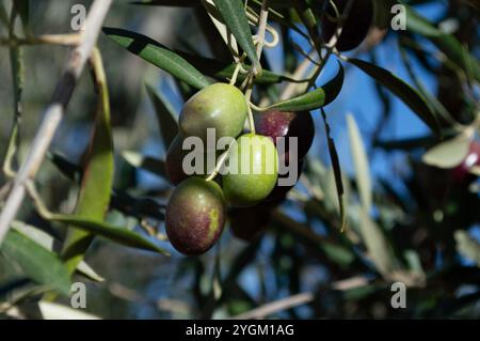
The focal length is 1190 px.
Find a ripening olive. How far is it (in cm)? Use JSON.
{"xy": [195, 216], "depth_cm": 32.0}
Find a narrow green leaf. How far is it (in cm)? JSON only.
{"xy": [93, 173], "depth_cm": 34.8}
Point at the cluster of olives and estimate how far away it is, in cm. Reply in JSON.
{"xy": [236, 186], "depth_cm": 32.2}
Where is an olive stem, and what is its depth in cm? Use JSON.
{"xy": [220, 164], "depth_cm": 32.2}
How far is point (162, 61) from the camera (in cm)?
34.0
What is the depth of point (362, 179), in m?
0.521
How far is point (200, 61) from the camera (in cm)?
36.9
